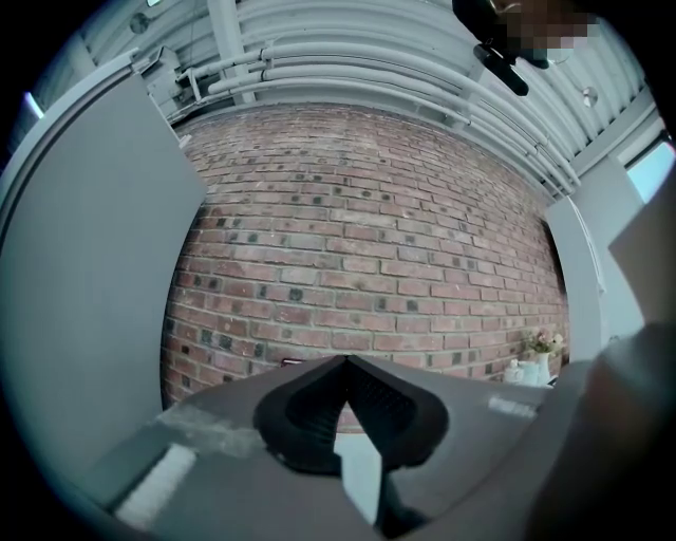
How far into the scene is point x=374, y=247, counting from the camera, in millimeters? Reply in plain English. Relative to the camera, point x=374, y=247 sits at a depth of 511 millimeters.
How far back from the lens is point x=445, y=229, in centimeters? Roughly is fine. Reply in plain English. Point x=445, y=229 lies at roughly 56 centimeters from the camera.
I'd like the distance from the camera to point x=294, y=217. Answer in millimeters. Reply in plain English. Along the camera's viewing axis, point x=294, y=217 is 523 millimeters out.
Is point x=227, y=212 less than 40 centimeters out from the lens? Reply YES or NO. NO
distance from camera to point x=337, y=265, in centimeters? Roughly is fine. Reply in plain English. Measured from the camera, point x=337, y=265 is 49 centimeters away.
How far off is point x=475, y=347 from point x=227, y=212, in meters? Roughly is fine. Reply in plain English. distance from point x=227, y=212 to point x=475, y=347 is roughly 1.05 meters
